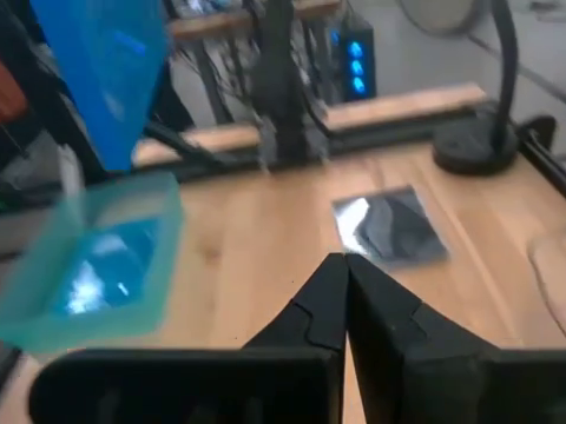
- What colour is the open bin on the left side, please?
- Teal or light green.
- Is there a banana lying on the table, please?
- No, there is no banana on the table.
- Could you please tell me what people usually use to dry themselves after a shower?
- A towel.
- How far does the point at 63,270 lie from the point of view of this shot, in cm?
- 57.5 centimeters
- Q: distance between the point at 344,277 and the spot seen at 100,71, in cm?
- 14.8 centimeters
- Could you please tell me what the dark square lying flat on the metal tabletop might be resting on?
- The tabletop is wooden, not metal.
